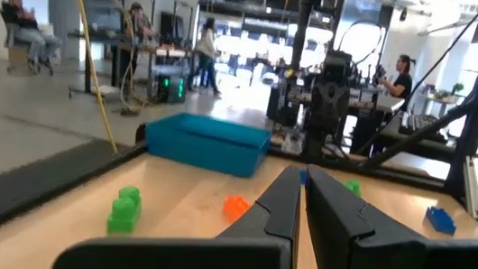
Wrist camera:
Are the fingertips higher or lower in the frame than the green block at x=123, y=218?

higher

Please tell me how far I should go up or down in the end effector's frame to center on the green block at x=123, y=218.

down: 0.179 m

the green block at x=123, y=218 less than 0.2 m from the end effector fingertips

nope

